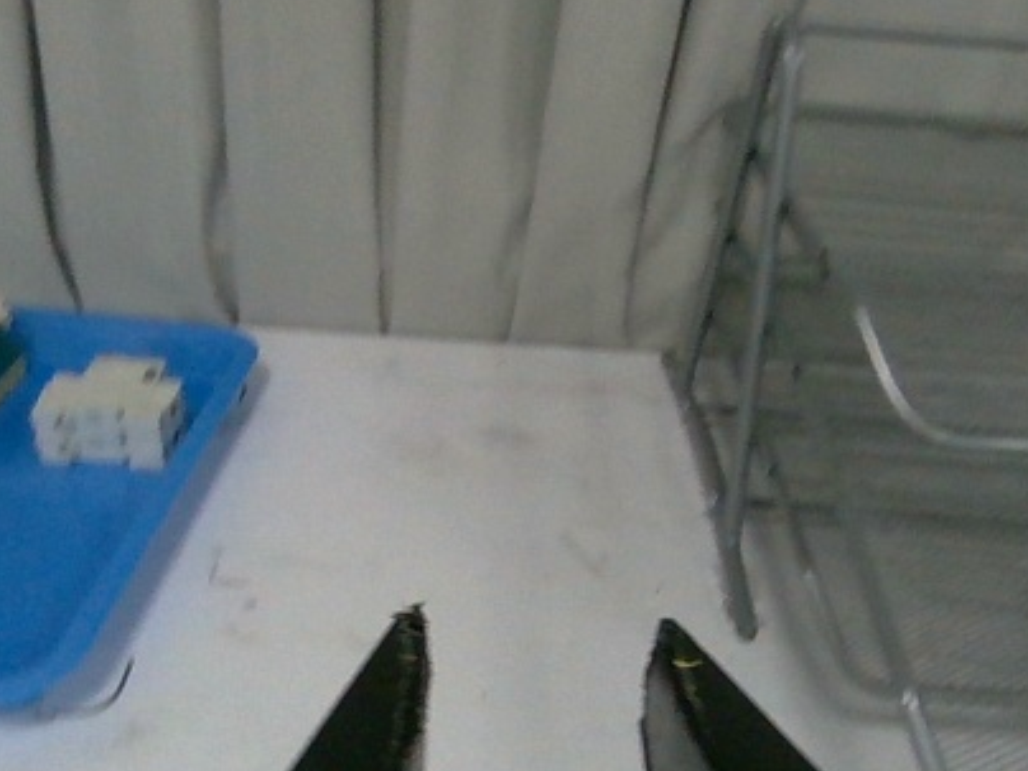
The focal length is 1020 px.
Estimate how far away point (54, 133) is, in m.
0.637
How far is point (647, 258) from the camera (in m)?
0.680
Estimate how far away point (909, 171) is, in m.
0.628
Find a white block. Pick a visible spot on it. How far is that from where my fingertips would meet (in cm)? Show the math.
Where the fingertips would meet: at (520, 615), depth ≈ 10.2 cm
White block: at (108, 410), depth ≈ 55.3 cm
Ahead = object depth − fingertip depth = 55.3 − 10.2 = 45.1 cm
Right of the fingertips ≈ -18.5 cm
Down from the fingertips ≈ -1.6 cm
Total distance = √(ahead² + right² + down²) = √(45.1² + (-18.5)² + (-1.6)²) = 48.8 cm
